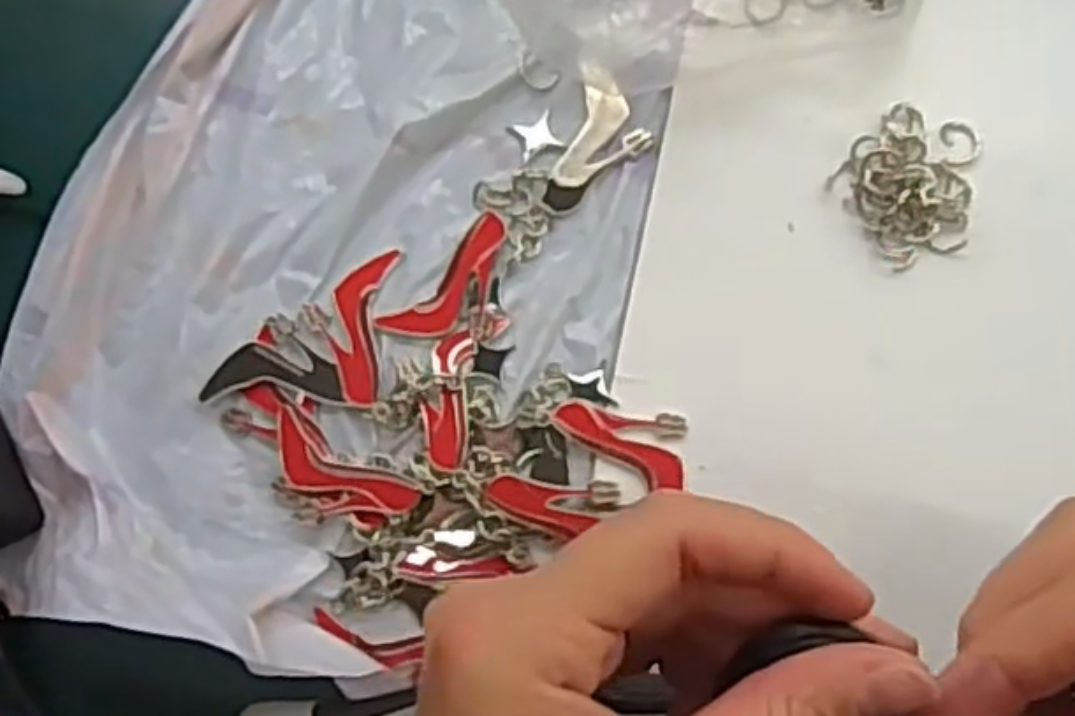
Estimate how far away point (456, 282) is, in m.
0.318
